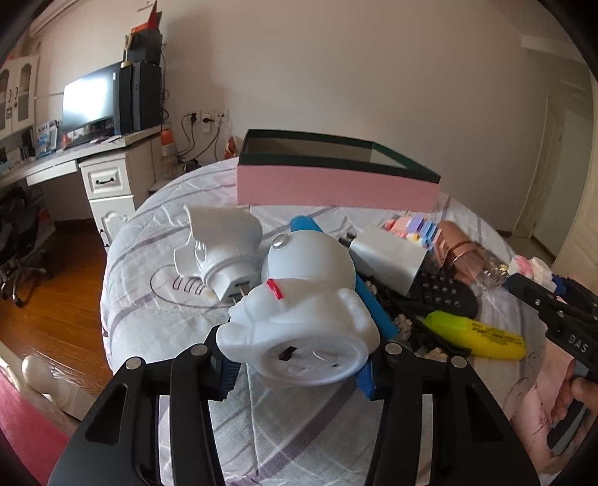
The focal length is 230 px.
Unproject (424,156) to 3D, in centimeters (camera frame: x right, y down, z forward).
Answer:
(95.8, -65.7, 139.7)

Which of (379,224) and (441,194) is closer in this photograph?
(379,224)

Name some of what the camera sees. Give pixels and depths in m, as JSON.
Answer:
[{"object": "bed", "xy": [157, 322], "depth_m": 0.114}]

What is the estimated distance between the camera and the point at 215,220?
129 mm

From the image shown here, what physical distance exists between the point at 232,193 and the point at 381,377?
0.251 metres

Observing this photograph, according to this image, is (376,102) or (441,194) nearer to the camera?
(441,194)

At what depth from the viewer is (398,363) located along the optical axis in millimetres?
68

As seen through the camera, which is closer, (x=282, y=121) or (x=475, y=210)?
(x=282, y=121)

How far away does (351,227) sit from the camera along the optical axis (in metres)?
0.230

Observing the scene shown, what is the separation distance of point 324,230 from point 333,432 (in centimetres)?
17.1

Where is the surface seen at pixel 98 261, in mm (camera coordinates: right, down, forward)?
(-1219, 95, 1058)

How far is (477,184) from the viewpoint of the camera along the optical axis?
1.571 m

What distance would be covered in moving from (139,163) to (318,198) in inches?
38.03

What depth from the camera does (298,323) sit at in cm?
6.9

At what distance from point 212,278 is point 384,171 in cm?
22.9

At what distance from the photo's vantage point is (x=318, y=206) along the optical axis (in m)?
0.262

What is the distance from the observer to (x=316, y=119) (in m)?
1.206

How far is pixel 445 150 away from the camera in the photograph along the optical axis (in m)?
1.380
